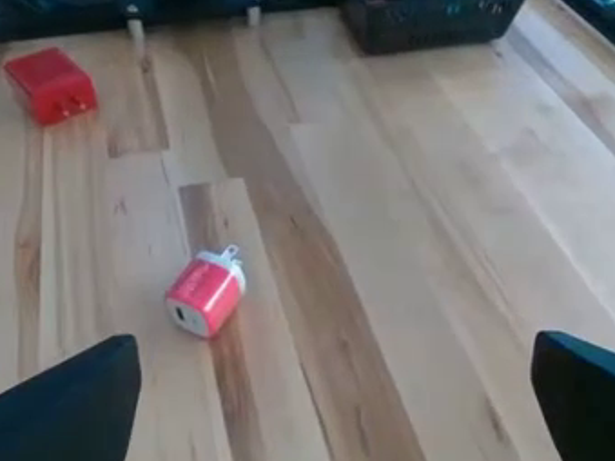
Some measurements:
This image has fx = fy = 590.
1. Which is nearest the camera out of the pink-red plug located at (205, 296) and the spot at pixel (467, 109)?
pink-red plug located at (205, 296)
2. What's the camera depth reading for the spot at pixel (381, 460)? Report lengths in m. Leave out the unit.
0.272
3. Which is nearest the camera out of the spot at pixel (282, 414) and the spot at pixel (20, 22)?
spot at pixel (282, 414)
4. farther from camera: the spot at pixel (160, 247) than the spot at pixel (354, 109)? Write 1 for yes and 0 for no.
0
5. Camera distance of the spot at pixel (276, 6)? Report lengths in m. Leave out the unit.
0.558
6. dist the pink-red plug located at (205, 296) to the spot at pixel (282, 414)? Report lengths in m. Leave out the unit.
0.070
